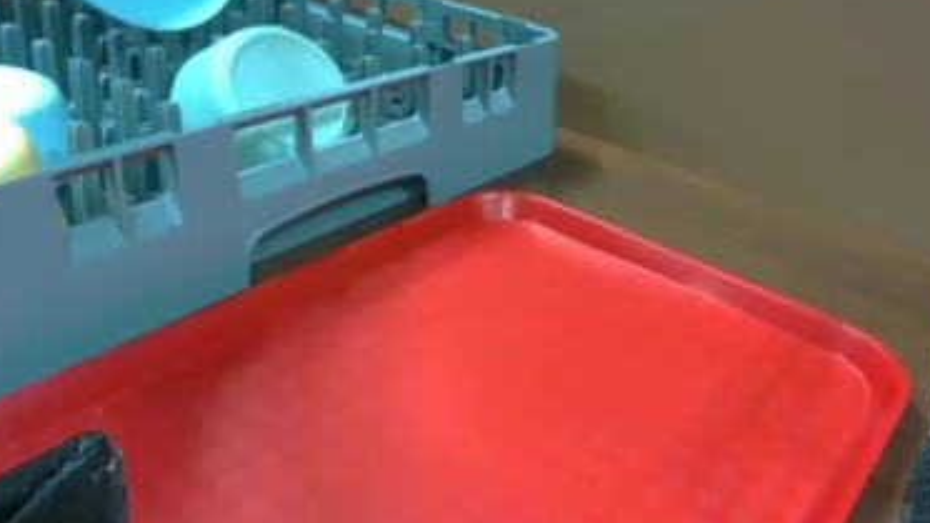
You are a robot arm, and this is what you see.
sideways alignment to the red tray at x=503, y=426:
0.7 centimeters to the left
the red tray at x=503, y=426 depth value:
37.6 centimeters
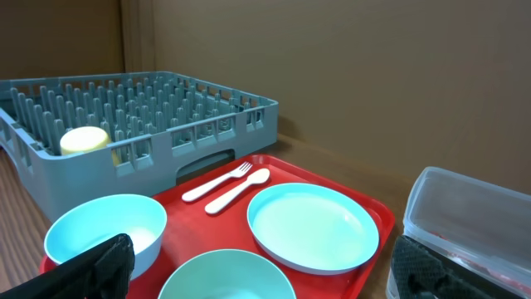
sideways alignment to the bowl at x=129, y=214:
17.3 centimeters to the left
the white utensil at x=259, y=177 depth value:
49.6 centimeters
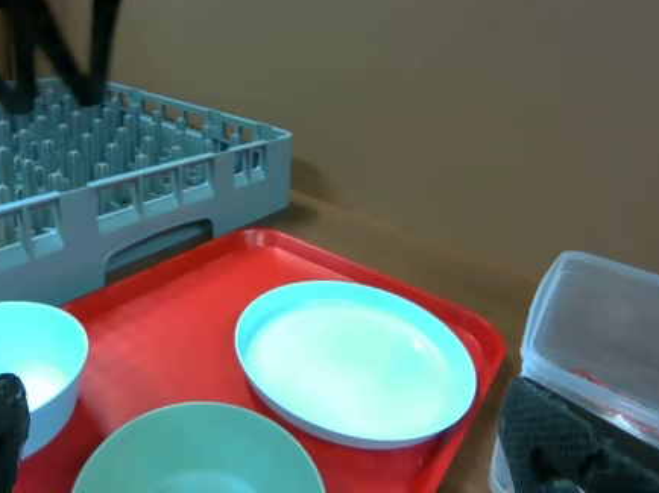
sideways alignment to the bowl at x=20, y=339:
17.3 centimeters to the left
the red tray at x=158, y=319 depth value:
42.2 centimeters
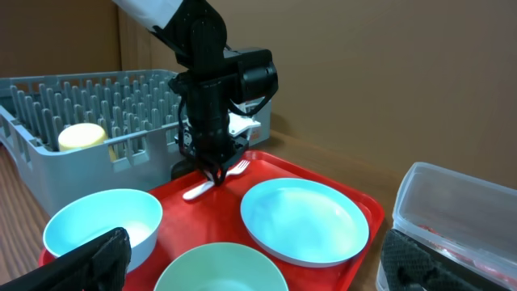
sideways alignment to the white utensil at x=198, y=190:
9.7 centimeters to the left
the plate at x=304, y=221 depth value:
39.2 centimeters
